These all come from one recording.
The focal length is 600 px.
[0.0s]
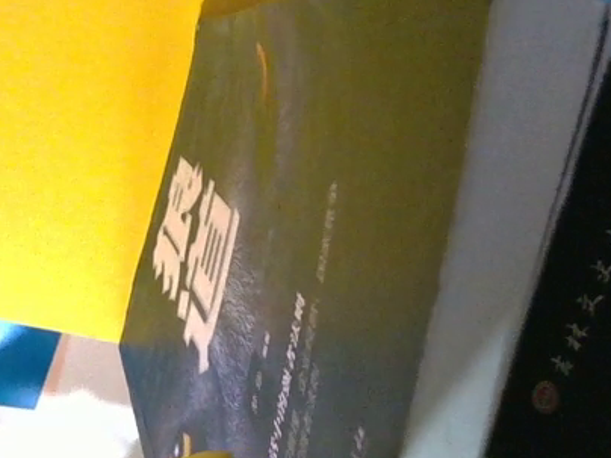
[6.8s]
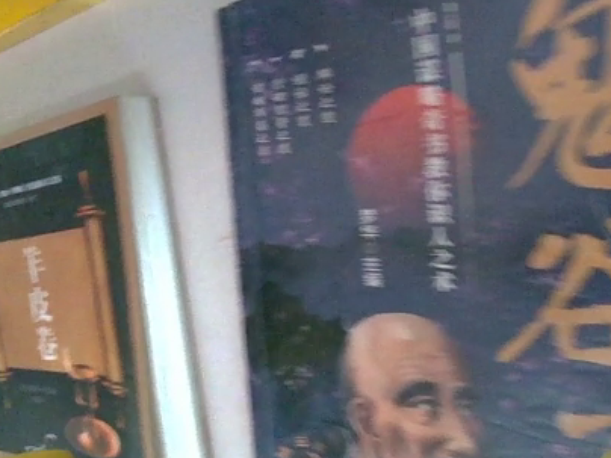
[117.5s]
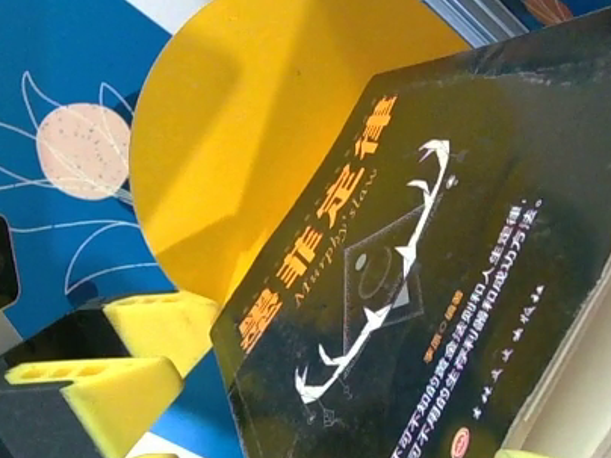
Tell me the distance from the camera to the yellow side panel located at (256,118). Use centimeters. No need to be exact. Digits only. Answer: 30
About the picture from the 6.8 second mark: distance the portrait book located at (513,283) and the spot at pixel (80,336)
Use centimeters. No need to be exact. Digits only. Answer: 17
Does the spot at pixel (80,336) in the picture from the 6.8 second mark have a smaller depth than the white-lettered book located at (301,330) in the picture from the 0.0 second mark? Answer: no
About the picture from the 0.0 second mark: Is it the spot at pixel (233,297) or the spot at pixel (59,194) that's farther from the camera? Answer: spot at pixel (59,194)
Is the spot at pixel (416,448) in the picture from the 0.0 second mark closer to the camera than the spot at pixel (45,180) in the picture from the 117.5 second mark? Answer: yes
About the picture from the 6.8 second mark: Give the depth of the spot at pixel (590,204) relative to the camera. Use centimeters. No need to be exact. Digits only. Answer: 12
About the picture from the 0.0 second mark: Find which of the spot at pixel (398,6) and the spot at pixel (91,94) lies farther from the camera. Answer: spot at pixel (91,94)
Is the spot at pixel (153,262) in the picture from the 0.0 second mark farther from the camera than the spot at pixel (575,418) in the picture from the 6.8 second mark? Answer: yes
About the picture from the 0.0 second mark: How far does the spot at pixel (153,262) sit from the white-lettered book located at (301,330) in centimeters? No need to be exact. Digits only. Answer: 15
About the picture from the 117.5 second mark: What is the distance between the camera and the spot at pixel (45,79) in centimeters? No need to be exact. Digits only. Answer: 63
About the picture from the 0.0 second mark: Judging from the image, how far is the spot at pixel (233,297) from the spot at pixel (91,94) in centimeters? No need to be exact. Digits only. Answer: 13
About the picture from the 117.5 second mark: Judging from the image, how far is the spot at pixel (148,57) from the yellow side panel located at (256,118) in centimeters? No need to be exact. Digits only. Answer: 40
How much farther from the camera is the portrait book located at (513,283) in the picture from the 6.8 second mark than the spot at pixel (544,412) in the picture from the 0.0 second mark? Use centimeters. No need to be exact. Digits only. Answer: 5
